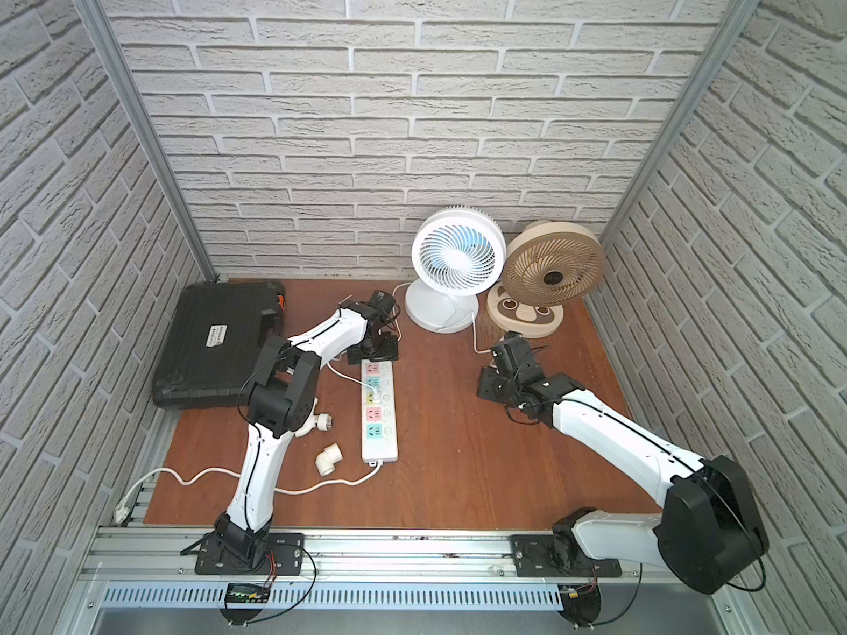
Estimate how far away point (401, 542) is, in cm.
78.5
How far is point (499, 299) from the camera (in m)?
1.148
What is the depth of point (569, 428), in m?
0.576
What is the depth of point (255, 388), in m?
0.602
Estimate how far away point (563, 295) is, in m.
0.991
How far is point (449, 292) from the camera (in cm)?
98.2
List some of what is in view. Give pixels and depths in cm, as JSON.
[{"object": "beige bear desk fan", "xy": [548, 267], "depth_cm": 92.3}, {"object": "black plastic tool case", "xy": [221, 339], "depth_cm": 98.6}]
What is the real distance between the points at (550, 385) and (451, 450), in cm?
35.4
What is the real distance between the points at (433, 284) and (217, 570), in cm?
75.9
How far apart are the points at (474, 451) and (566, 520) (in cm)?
24.3
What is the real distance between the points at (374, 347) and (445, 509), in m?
0.371
